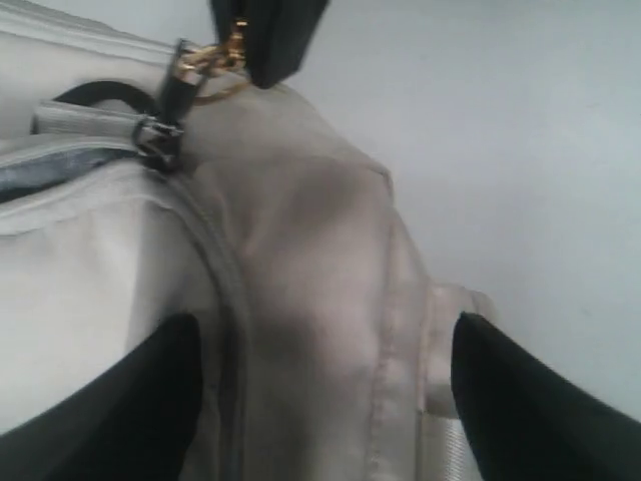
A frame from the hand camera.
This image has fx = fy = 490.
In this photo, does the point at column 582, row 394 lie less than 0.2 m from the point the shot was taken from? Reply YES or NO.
YES.
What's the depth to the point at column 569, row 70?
431 mm.
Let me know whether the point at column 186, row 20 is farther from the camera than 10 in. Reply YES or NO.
YES.
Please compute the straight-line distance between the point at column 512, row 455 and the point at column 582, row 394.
17 mm.
